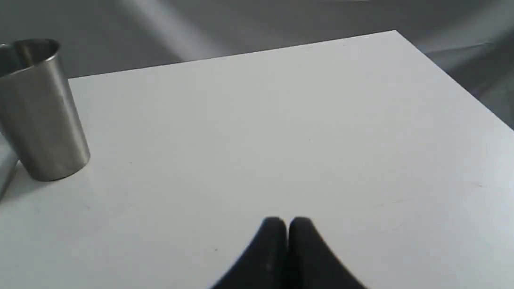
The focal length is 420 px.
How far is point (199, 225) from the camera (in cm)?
36.9
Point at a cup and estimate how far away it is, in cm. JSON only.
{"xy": [36, 111], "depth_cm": 39.0}
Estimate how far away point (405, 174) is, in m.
0.415
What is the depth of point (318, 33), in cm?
125.7
